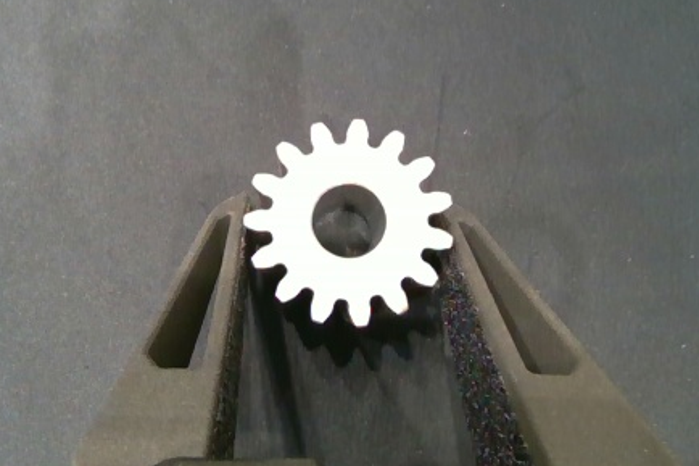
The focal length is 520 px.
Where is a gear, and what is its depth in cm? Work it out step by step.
Location: (348, 179)
Opposite edges: (312, 151), (393, 312)
Size in the image = sqrt((393 - 312)^2 + (312 - 151)^2) = 180 px
Physical size ≈ 3.8 cm
Depth = focal length * physical size / size in the image = 520 * 3.8 / 180 = 11.0 cm
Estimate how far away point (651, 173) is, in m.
0.136
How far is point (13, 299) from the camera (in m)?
0.131
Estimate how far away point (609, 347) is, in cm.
13.1
